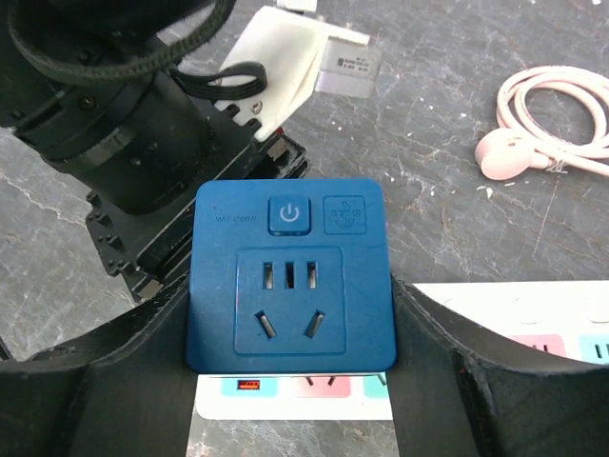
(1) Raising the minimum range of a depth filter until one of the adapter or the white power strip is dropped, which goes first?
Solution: The adapter
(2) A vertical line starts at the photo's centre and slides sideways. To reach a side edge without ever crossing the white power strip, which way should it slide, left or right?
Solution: Left
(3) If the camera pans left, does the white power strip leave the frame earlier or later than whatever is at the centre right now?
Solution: Earlier
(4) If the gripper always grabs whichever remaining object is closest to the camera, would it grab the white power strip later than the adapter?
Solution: Yes
